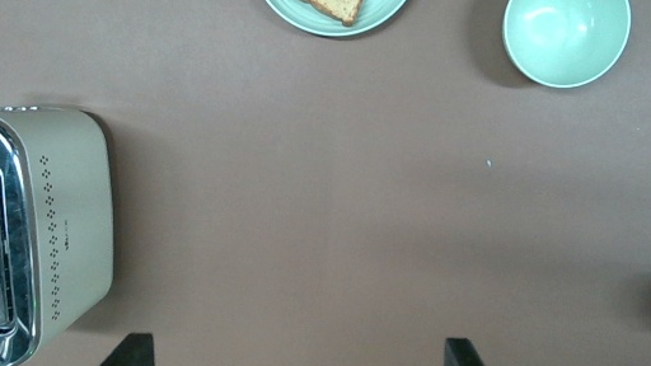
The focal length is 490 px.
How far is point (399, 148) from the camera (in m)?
0.604
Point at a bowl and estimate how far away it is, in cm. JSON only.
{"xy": [568, 14], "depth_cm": 56.1}
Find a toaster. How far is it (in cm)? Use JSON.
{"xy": [14, 178], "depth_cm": 44.7}
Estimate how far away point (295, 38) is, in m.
0.587
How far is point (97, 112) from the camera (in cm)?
60.7
